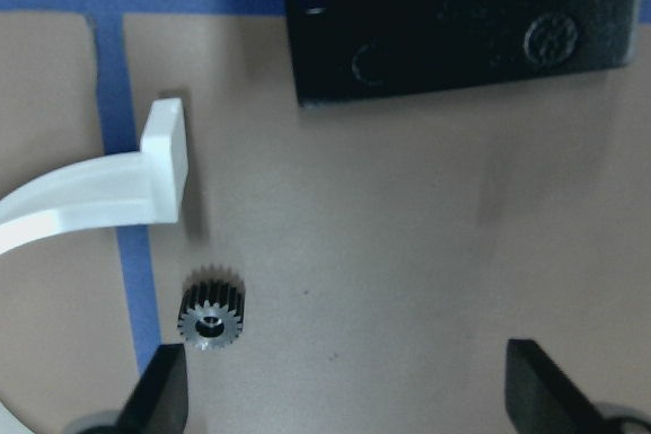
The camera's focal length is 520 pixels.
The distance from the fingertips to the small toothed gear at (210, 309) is 4 centimetres.
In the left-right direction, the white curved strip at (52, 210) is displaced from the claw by 8 centimetres left.
